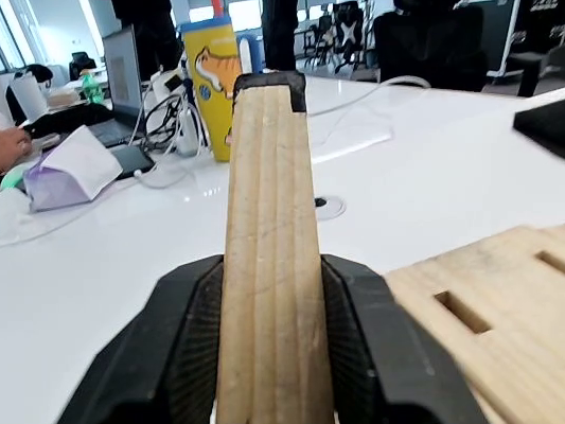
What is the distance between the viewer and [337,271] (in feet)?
0.263

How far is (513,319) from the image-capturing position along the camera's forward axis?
0.182 metres

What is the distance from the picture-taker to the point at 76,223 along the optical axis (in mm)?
442

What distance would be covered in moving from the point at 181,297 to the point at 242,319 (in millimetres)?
20

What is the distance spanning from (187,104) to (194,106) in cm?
2.1

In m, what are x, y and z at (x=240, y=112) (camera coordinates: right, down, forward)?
(-0.018, -0.040, 0.135)

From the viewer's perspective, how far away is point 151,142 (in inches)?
29.08

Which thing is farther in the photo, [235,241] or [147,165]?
[147,165]

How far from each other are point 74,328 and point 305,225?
257mm

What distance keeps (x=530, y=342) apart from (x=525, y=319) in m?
0.017

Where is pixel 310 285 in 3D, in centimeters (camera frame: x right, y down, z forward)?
(0.8, 2.0, 8.7)

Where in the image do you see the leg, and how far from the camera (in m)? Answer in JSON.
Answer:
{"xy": [272, 231], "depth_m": 0.099}

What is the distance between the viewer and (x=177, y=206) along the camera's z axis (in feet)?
1.471

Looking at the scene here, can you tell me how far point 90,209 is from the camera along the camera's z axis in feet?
1.572

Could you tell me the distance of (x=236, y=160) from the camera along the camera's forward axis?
11.9cm

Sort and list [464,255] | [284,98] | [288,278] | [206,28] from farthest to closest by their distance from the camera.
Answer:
[206,28], [464,255], [284,98], [288,278]

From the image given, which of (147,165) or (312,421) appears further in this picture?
(147,165)

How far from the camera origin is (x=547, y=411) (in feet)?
0.448
